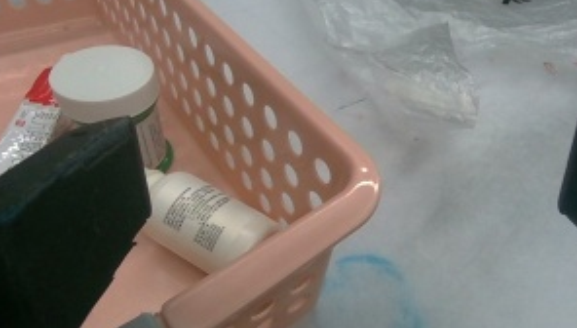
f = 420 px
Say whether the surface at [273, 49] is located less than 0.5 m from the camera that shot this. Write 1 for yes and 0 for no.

1

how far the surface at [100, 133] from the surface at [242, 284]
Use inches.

1.6 in

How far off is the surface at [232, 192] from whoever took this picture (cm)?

20.7 cm

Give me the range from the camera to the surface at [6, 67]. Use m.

0.271 m

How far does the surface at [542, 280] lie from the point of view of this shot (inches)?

7.2 in

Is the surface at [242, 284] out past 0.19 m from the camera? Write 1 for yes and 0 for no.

0

